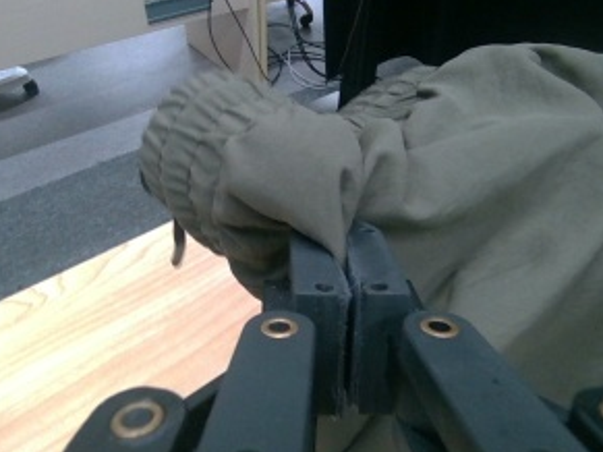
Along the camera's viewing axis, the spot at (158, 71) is 180.1cm out.
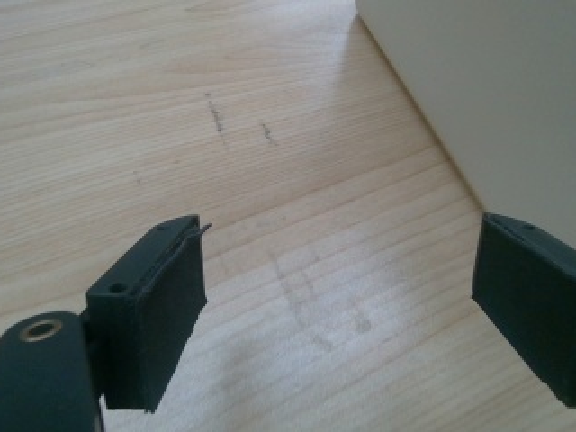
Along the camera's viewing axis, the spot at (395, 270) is 15.3cm out.
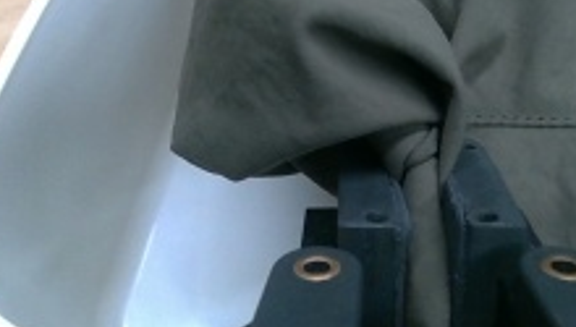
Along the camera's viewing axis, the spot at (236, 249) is 21.6cm out.
